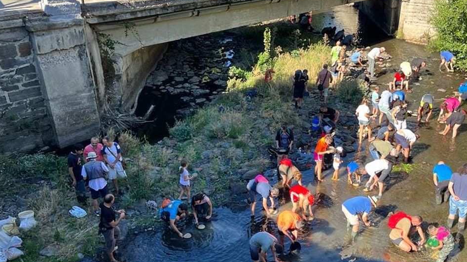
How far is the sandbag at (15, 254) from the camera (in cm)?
865.6
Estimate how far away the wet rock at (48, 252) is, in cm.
885.2
